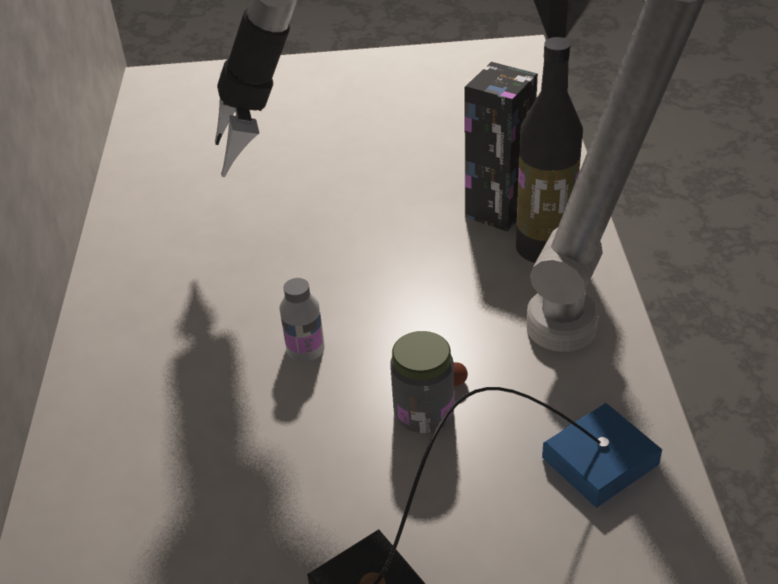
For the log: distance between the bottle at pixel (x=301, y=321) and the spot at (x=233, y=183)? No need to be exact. About 0.4 m.
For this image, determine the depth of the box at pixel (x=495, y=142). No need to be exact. I'd say 1.3 m.
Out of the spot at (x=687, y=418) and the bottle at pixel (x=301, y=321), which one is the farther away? the spot at (x=687, y=418)
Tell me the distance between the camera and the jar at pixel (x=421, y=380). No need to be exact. Roughly 1.1 m from the viewpoint.
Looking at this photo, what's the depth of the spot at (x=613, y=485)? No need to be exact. The depth is 1.0 m.
